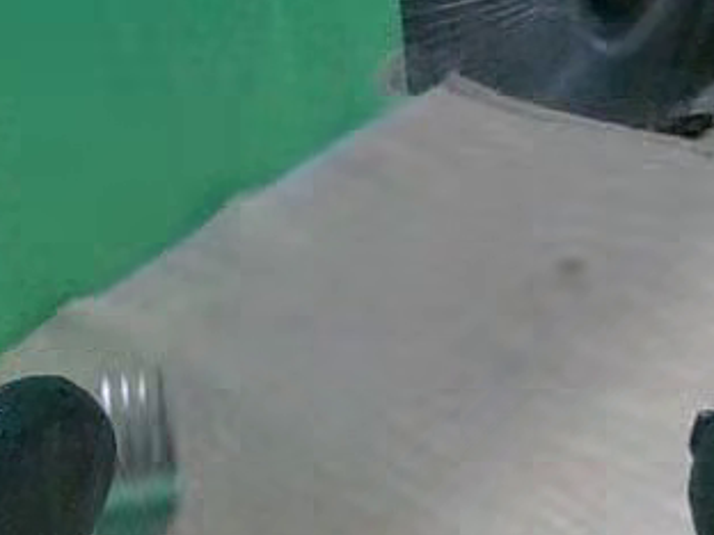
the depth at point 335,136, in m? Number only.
0.484
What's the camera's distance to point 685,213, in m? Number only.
0.390
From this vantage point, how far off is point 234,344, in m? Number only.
0.357
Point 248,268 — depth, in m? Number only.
0.400
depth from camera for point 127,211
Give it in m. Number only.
0.406
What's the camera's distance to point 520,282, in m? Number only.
0.367
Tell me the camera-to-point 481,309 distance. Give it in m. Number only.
0.354
